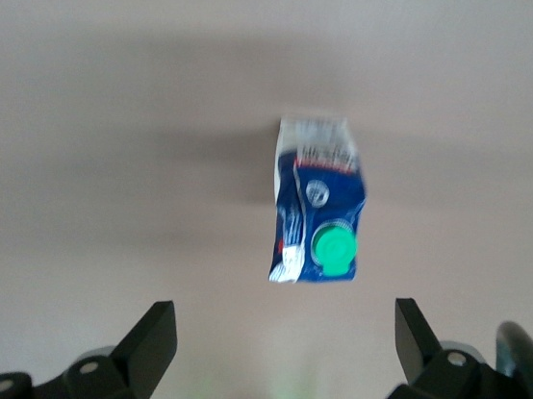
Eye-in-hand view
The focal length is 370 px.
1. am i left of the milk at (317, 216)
yes
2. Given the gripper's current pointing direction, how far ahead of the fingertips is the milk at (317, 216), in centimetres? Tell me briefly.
The approach depth from the fingertips to the milk at (317, 216) is about 9.1 centimetres.
